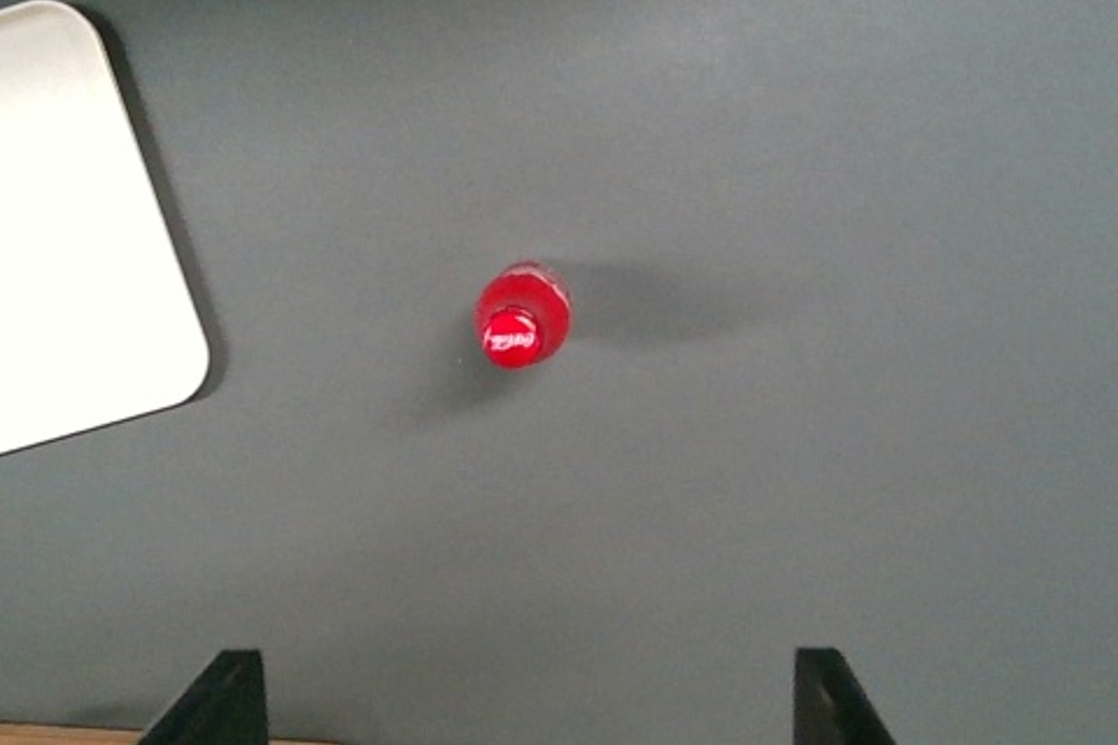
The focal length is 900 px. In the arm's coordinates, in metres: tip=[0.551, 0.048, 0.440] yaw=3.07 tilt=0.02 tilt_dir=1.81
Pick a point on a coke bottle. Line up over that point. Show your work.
Coke bottle: at (525, 315)
Where the gripper would land: (560, 336)
Gap right in the picture: about -0.014 m
Gap up in the picture: about 0.031 m
Picture right, in the arm's axes = (cos(yaw), sin(yaw)) = (cos(3.07), sin(3.07)) = (-0.997, 0.072)
Picture up, in the arm's axes = (-sin(yaw), cos(yaw)) = (-0.072, -0.997)
Move = gap right * picture right + gap up * picture up = -0.014 * (-0.997, 0.072) + 0.031 * (-0.072, -0.997) = (0.012, -0.032) m
Goal = tip + move = (0.551, 0.048) + (0.012, -0.032) = (0.563, 0.016) m
Distance to move = sqrt(0.012^2 + (-0.032)^2) = 0.034 m
Lined up before moving (within 0.02 m)? 0.034 >= 0.02, so no
